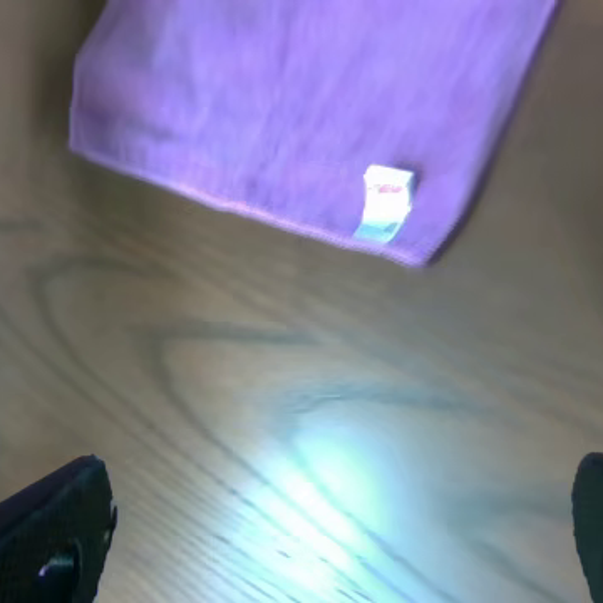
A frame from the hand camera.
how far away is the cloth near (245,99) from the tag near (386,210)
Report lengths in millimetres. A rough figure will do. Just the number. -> 112
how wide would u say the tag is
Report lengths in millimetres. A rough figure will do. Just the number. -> 21
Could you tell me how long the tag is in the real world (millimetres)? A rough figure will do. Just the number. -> 37
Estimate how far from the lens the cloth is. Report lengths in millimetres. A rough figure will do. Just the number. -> 304
